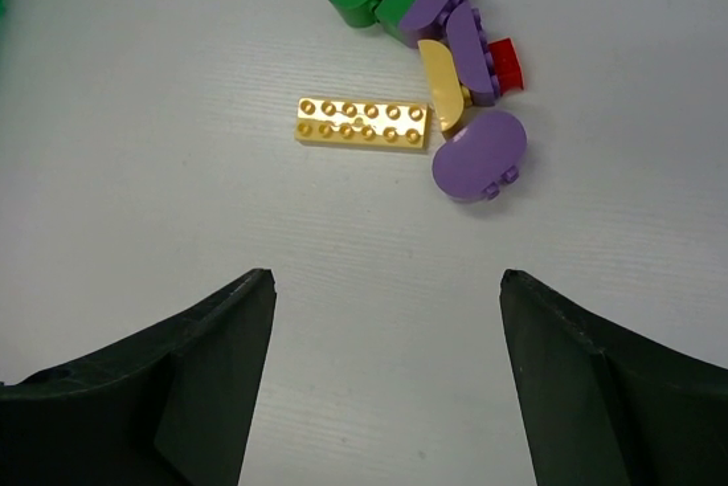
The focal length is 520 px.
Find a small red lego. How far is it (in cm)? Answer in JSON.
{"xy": [504, 64], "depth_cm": 33.6}
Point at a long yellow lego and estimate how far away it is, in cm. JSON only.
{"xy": [364, 118], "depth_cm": 36.3}
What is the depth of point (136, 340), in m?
0.093
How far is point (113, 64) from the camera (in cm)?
43.4
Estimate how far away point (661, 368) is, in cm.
7.6
